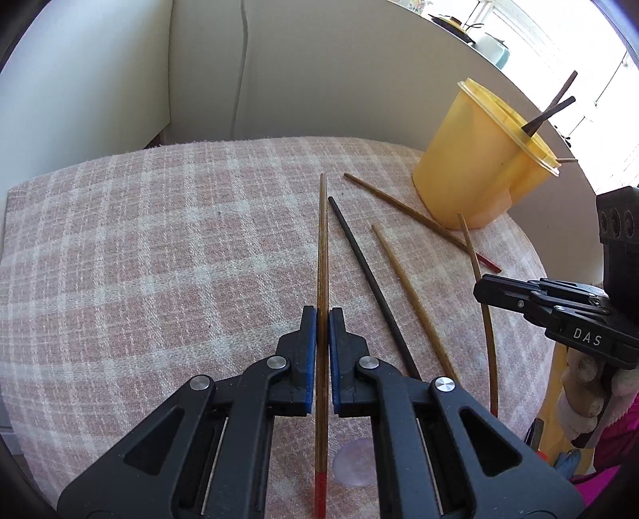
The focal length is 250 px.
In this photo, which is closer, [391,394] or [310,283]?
[391,394]

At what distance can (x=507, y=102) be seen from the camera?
0.775 feet

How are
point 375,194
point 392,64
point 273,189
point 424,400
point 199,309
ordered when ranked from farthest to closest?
1. point 392,64
2. point 375,194
3. point 273,189
4. point 199,309
5. point 424,400

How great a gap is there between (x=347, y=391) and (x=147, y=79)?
0.46 m

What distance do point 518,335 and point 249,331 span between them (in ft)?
0.87

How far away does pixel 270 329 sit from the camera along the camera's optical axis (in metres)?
0.14

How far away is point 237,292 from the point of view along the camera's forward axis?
141 millimetres

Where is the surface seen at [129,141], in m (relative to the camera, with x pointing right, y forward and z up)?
(-0.310, 0.280, 0.182)

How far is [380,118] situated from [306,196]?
225 millimetres

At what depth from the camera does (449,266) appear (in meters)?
0.21

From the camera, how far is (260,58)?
26.1 centimetres

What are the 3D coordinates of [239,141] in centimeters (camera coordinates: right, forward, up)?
(-7.3, 19.6, 9.9)

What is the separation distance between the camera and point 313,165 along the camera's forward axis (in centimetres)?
20.9

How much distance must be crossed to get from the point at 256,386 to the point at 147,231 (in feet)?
0.42

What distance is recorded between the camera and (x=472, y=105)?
0.491 ft

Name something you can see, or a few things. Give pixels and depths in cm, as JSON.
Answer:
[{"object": "yellow plastic utensil holder", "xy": [475, 160], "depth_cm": 16.9}, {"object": "round tabletop", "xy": [120, 240], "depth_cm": 12.4}]

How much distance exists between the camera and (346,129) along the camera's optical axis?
0.34 metres

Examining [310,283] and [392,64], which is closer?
[310,283]
